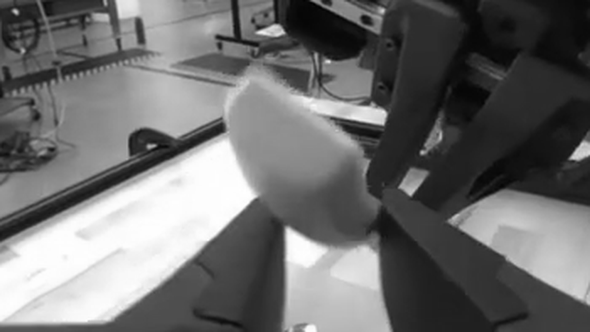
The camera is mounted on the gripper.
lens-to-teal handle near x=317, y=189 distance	0.09 metres
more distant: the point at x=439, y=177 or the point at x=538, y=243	the point at x=538, y=243
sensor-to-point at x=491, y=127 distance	0.17 metres
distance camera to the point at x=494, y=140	0.17 metres
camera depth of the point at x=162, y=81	4.14 metres
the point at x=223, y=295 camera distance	0.07 metres
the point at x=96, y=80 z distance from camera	4.23 metres
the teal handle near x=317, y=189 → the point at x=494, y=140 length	0.10 metres
